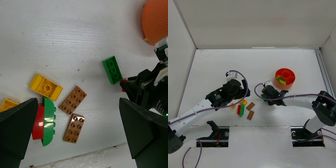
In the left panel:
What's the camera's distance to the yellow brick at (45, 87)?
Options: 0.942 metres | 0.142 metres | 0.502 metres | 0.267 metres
0.267 metres
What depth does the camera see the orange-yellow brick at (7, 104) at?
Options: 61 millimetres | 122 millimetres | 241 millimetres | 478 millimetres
241 millimetres
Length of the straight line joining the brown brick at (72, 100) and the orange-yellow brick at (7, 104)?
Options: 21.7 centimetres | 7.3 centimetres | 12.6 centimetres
12.6 centimetres
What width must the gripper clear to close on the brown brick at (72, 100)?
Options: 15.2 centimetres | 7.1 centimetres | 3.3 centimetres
3.3 centimetres
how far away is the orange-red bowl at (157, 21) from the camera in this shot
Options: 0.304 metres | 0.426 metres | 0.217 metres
0.304 metres
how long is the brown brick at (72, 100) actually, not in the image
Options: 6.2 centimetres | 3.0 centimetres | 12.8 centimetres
6.2 centimetres
